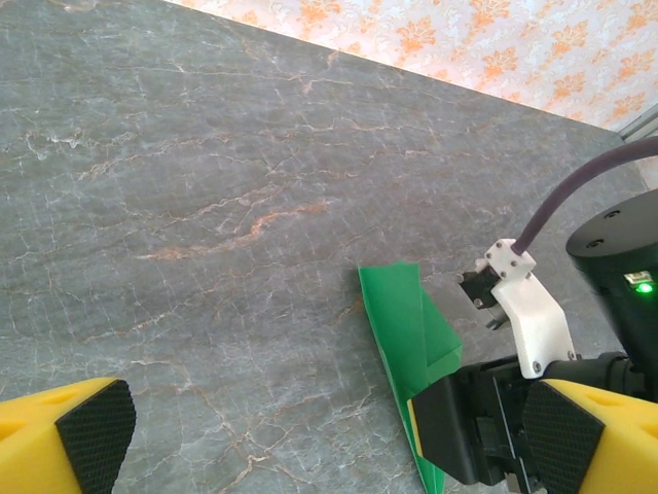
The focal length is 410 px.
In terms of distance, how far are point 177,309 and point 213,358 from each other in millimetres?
46

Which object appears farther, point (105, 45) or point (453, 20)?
point (453, 20)

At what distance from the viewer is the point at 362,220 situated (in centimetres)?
40.3

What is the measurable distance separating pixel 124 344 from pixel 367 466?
0.641 ft

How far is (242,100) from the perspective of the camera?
0.419m

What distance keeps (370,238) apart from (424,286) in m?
0.070

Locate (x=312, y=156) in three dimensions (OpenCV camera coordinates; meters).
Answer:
(-0.012, -0.094, 0.419)

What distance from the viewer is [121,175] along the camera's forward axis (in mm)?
332

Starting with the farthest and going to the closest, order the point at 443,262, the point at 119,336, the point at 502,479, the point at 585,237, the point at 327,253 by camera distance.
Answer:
the point at 443,262, the point at 327,253, the point at 119,336, the point at 502,479, the point at 585,237

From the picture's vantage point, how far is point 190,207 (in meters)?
0.342

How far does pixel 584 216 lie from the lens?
0.553 m

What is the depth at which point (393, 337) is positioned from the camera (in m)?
0.341

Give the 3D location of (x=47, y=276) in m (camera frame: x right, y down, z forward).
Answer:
(-0.192, 0.020, 0.278)

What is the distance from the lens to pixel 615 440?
2.60 inches

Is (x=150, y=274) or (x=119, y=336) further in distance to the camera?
(x=150, y=274)

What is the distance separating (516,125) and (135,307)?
1.867 feet

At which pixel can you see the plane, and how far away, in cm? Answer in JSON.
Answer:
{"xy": [406, 330], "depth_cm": 34.5}

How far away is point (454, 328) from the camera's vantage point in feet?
1.260
